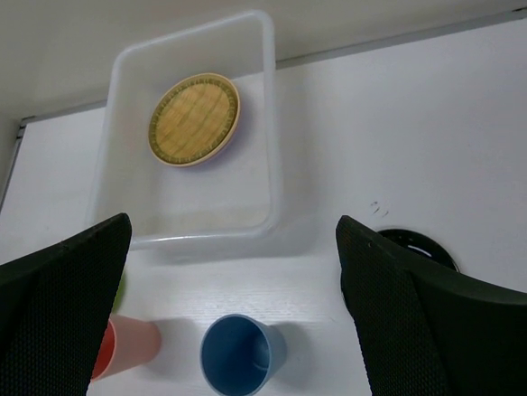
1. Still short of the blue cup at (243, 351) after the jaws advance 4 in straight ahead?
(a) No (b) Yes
a
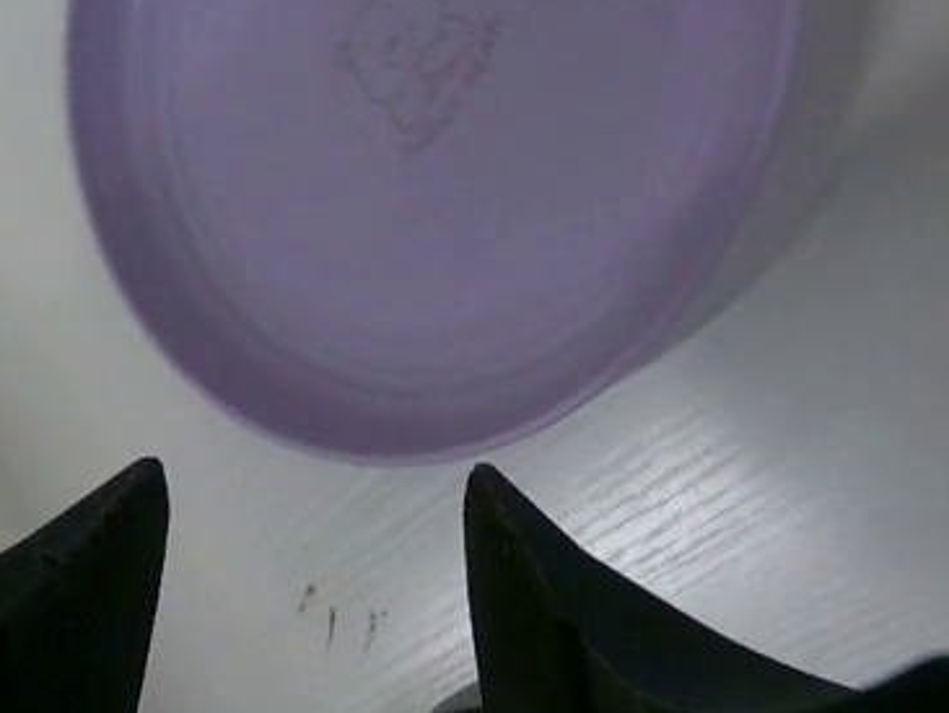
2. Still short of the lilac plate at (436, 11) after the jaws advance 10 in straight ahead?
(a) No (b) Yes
a
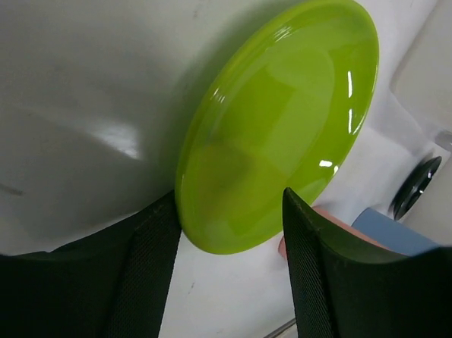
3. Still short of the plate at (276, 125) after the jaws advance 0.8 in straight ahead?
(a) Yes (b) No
a
